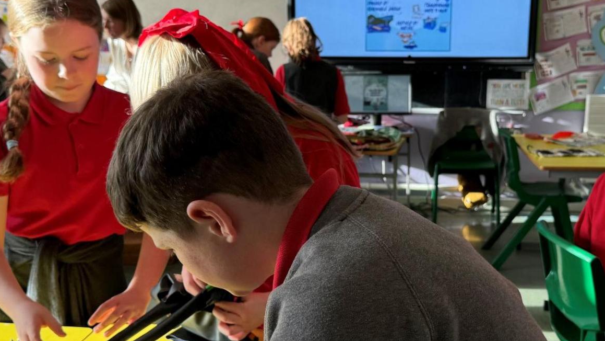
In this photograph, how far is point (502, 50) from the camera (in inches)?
226

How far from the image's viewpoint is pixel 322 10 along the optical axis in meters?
5.90

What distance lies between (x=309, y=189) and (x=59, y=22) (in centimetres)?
91

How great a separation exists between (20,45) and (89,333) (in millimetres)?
588

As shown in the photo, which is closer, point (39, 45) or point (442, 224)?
point (39, 45)

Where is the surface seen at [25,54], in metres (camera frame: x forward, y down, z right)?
(1.55, -0.23, -0.55)

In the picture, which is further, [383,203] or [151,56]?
[151,56]

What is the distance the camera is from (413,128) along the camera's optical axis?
228 inches

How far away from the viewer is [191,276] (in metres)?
1.32

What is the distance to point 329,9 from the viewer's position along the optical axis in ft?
19.3

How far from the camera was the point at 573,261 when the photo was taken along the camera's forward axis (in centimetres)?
190

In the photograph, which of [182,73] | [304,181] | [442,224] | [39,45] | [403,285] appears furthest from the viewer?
[442,224]

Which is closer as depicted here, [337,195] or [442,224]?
[337,195]

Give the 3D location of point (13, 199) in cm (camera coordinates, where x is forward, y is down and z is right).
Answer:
(161, 6, -59)

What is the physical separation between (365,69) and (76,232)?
4439 millimetres

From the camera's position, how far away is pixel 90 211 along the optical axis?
166 centimetres

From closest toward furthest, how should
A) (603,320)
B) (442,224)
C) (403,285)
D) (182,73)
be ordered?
(403,285) → (182,73) → (603,320) → (442,224)

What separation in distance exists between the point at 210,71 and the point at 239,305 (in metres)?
0.49

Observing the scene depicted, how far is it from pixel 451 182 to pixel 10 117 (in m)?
4.84

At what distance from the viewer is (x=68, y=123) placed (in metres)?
1.63

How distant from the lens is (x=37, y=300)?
5.42ft

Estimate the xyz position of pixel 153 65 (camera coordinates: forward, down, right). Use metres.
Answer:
(1.27, -0.17, -0.24)

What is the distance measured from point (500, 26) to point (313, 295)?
538 cm
